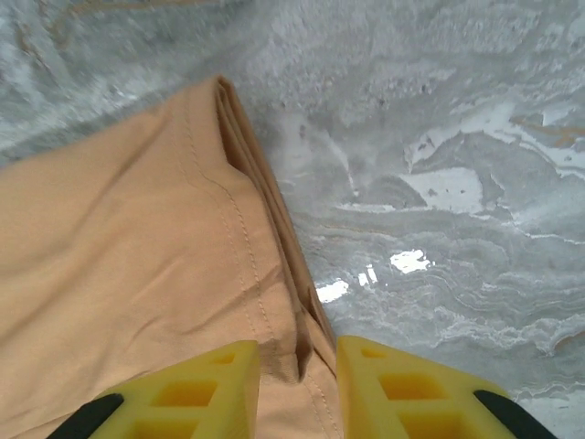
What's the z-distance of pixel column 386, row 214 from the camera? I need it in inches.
6.1 in

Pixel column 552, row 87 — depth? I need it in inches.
5.5 in

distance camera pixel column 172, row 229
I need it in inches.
5.8 in

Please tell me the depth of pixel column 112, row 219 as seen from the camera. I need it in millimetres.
147 mm

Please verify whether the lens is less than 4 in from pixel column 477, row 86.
no

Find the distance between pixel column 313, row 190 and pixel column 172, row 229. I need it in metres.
0.061 m

